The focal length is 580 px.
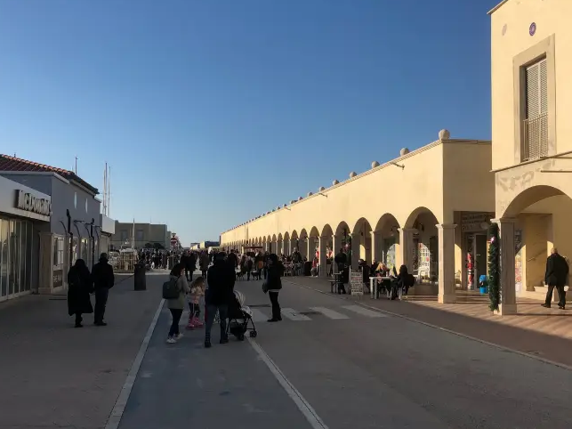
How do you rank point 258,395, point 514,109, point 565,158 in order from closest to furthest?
point 258,395 → point 565,158 → point 514,109

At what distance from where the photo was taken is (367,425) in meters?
6.00

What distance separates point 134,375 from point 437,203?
13.2 metres

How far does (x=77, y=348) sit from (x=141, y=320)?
4442mm

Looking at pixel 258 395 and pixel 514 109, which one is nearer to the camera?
pixel 258 395

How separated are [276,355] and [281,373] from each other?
59.4 inches

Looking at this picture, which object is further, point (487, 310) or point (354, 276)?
point (354, 276)

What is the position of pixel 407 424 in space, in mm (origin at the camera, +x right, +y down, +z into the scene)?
(1284, 2217, 6040)

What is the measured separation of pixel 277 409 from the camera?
662cm

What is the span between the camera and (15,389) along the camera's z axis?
7468 mm

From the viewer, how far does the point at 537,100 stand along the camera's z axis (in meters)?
14.8

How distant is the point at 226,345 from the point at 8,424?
558 centimetres

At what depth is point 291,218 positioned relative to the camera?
47.0 m

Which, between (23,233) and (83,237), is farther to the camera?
(83,237)

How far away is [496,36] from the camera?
53.9ft

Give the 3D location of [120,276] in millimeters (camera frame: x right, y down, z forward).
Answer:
(-11678, 4386, 41399)

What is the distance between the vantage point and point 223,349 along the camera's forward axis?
10.8 metres

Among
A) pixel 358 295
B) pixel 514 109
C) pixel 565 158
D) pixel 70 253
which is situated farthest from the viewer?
pixel 70 253

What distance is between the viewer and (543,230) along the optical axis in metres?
20.3

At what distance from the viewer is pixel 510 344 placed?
11112mm

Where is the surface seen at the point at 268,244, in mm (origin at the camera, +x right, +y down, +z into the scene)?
(-1839, 3131, 60774)

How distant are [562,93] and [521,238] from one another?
839 cm

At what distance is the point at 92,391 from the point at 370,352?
197 inches
